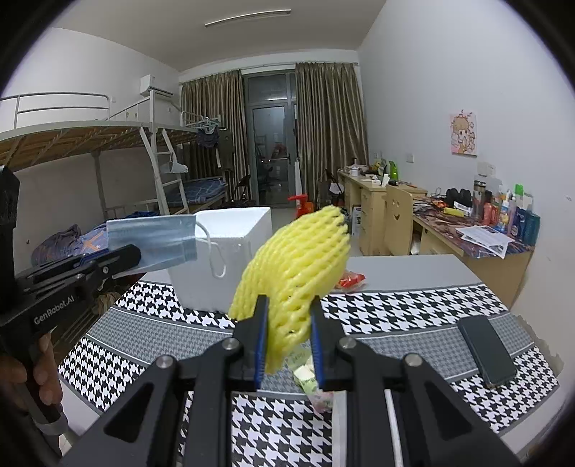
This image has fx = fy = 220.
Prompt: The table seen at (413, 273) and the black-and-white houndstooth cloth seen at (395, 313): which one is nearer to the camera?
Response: The black-and-white houndstooth cloth

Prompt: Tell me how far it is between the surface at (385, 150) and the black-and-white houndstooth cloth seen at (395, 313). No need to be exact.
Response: 2.9 m

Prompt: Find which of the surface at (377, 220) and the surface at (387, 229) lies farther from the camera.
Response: The surface at (377, 220)

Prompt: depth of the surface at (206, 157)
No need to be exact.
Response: 3.7 m

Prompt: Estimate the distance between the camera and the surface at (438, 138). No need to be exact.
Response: 1.3 m

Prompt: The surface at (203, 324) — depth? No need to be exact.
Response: 0.4 m

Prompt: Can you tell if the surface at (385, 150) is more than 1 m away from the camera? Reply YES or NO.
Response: YES

